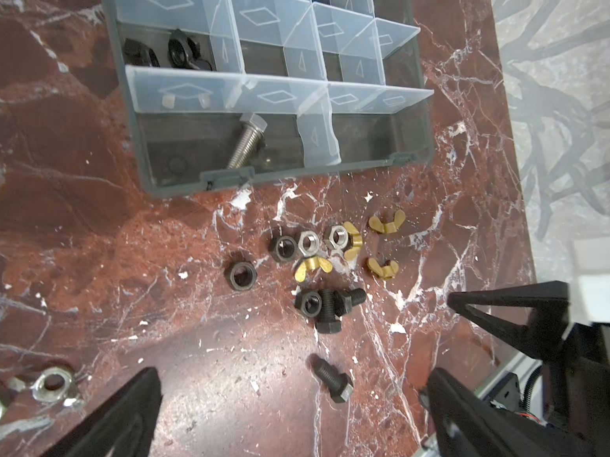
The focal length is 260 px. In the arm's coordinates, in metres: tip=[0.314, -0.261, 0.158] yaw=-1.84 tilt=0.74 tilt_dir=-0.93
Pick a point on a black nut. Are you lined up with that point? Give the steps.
Black nut: at (242, 271)
Where the gripper would land if lowered vertically: (207, 314)
Offset right in the picture ≈ 0.026 m
Offset up in the picture ≈ 0.033 m
Picture right, in the arm's axes = (cos(yaw), sin(yaw)) = (cos(-1.84), sin(-1.84)) = (-0.266, -0.964)
Picture up, in the arm's axes = (-sin(yaw), cos(yaw)) = (0.964, -0.266)
Move = offset right × picture right + offset up × picture up = 0.026 × (-0.266, -0.964) + 0.033 × (0.964, -0.266) = (0.025, -0.034) m
Goal = tip + move = (0.314, -0.261) + (0.025, -0.034) = (0.339, -0.295) m
Length of the move = √(0.025² + (-0.034)²) = 0.042 m
Lined up (within 0.02 m)? 0.042 ≥ 0.02, so no
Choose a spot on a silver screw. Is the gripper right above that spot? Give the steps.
Silver screw: at (255, 124)
Where the gripper would land if lowered vertically: (207, 314)
Offset right in the picture ≈ 0.028 m
Offset up in the picture ≈ 0.149 m
Picture right, in the arm's axes = (cos(yaw), sin(yaw)) = (cos(-1.84), sin(-1.84)) = (-0.266, -0.964)
Picture up, in the arm's axes = (-sin(yaw), cos(yaw)) = (0.964, -0.266)
Move = offset right × picture right + offset up × picture up = 0.028 × (-0.266, -0.964) + 0.149 × (0.964, -0.266) = (0.136, -0.067) m
Goal = tip + move = (0.314, -0.261) + (0.136, -0.067) = (0.450, -0.328) m
Length of the move = √(0.136² + (-0.067)²) = 0.152 m
Lined up (within 0.02 m)? 0.152 ≥ 0.02, so no
